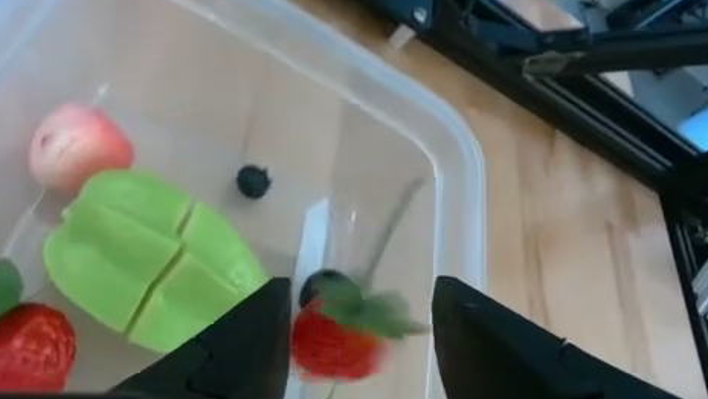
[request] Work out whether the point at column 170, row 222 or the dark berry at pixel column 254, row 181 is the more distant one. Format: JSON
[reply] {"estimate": "dark berry at pixel column 254, row 181"}
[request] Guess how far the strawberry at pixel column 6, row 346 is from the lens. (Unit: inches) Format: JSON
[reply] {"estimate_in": 4.7}
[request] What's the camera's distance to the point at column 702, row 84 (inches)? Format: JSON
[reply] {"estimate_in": 116.8}
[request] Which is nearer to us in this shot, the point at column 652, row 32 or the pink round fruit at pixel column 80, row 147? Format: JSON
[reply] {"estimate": "pink round fruit at pixel column 80, row 147"}
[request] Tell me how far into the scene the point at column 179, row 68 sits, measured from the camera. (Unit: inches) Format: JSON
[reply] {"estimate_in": 7.7}
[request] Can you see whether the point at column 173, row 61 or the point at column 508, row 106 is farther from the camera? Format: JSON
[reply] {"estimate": "point at column 508, row 106"}
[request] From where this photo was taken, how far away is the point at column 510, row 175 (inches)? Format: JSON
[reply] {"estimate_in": 13.3}
